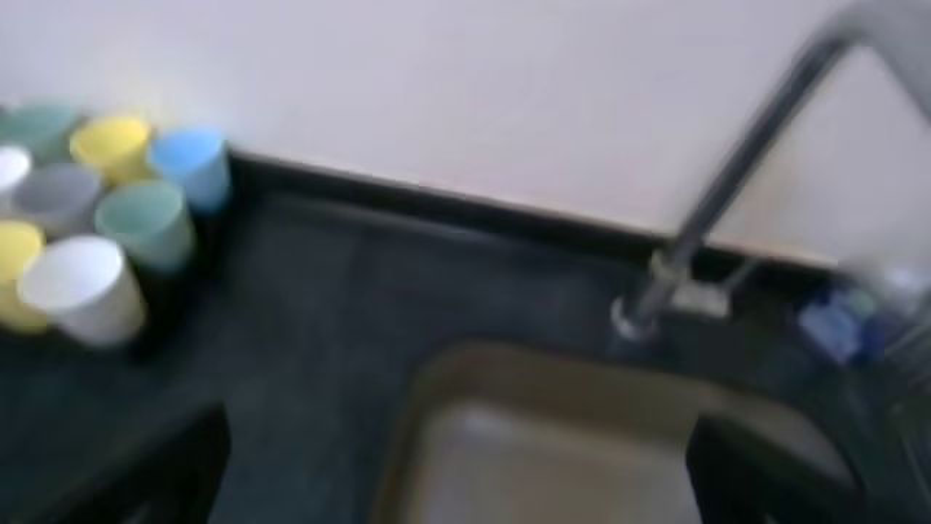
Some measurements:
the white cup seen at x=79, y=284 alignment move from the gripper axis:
left 33 centimeters, down 13 centimeters
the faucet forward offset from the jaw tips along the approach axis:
23 centimeters
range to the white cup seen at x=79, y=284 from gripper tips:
45 centimeters
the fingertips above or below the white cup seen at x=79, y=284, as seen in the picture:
below
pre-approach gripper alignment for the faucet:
right 24 centimeters, up 7 centimeters
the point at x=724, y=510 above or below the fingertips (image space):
below
